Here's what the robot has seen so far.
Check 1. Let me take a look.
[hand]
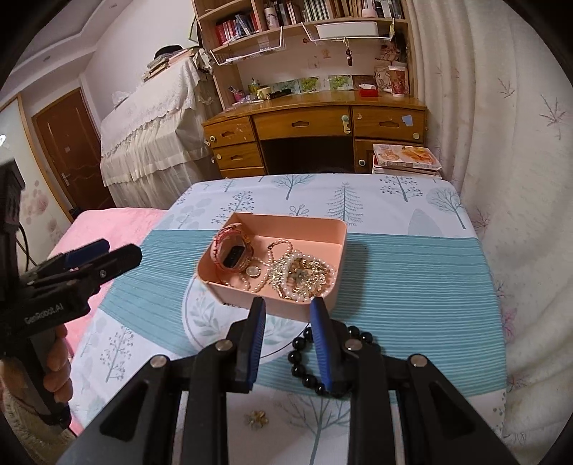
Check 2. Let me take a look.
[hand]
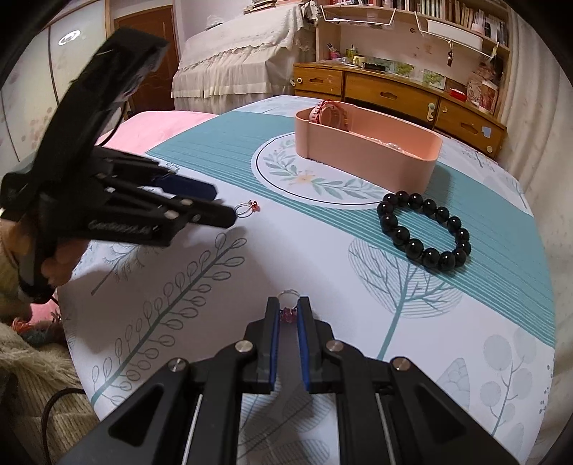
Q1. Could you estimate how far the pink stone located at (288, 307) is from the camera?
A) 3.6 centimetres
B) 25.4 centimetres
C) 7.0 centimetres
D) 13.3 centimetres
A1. D)

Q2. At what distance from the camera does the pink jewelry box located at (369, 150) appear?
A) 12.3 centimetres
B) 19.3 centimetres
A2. B)

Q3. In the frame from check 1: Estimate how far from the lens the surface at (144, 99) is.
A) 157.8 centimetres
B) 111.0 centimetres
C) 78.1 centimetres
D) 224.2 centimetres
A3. B)

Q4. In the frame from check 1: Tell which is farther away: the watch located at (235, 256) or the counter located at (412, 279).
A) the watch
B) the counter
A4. A)

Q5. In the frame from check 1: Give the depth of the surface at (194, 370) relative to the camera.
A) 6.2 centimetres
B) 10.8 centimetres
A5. A)

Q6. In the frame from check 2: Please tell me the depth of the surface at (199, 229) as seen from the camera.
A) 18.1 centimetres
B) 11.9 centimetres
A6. A)

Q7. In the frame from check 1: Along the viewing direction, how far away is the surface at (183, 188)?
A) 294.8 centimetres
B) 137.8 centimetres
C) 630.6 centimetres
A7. B)

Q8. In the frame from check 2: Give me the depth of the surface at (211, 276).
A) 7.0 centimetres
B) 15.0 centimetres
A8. B)

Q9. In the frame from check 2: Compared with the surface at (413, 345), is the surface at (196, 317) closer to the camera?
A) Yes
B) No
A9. B)

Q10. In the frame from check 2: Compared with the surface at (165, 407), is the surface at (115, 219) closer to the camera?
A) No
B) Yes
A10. A)

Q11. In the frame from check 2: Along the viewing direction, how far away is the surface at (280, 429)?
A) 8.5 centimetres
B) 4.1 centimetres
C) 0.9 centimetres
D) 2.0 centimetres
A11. A)

